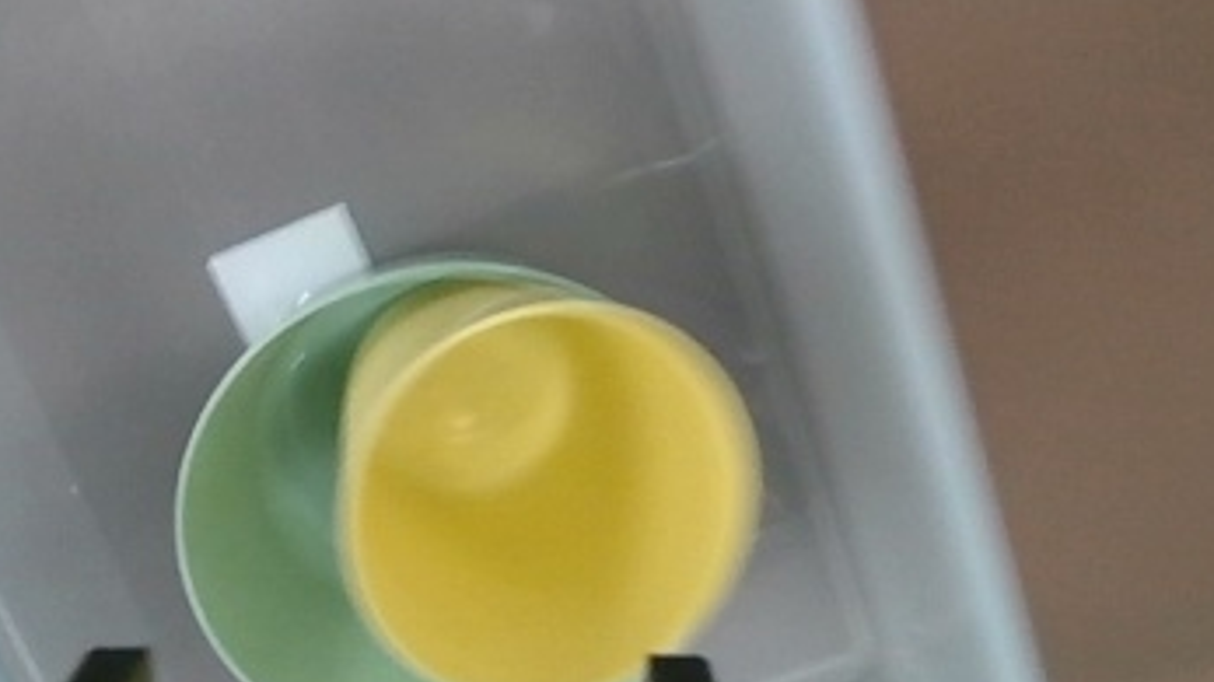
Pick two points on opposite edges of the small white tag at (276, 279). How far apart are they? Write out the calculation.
True size: about 3.7 cm
Edge pixels: (223, 306), (358, 238)
Size in pixels = sqrt((358 - 223)^2 + (306 - 238)^2) = 151 px
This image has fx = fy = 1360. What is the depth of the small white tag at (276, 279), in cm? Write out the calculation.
Depth = focal length * true size / size in pixels = 1360 * 3.7 / 151 = 33.3 cm
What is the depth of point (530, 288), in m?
0.28
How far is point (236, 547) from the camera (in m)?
0.32
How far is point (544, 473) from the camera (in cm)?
31.4
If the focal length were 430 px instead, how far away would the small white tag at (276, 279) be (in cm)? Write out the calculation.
Depth = focal length * true size / size in pixels = 430 * 3.7 / 151 = 10.5 cm
